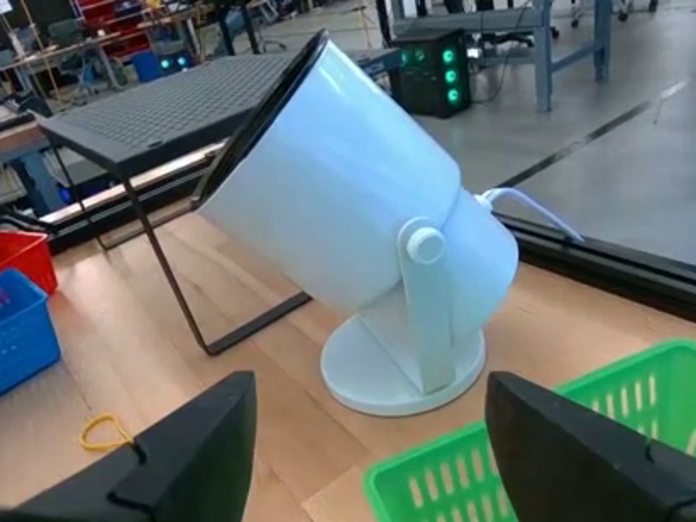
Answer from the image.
Prompt: Which side of the green basket @ (691, 400) do I nudge, left or right, so it ends up farther from the middle of the image?
Response: left

Prompt: Pulling the green basket @ (691, 400) toward the side edge of the photo it's closest to: left or right?
Response: right

